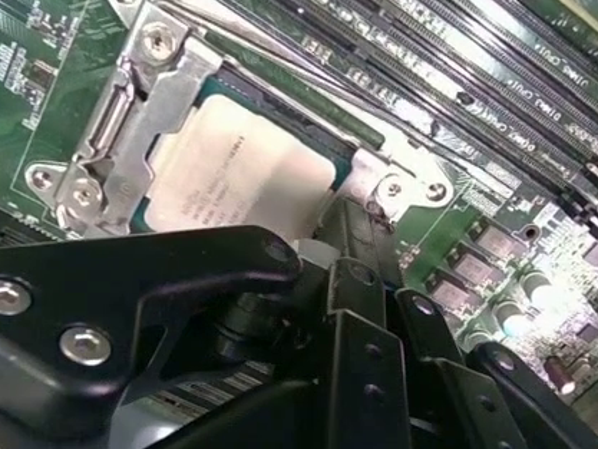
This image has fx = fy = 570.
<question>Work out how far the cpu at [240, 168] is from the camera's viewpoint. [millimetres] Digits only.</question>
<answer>151</answer>
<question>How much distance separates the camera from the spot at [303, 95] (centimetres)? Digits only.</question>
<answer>14.9</answer>
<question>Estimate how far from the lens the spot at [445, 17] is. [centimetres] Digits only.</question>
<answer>14.0</answer>
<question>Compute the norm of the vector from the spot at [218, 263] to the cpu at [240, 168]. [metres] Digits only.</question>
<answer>0.055</answer>
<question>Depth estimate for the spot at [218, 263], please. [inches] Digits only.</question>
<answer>3.9</answer>
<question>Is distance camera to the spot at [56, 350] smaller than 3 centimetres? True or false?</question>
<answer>false</answer>
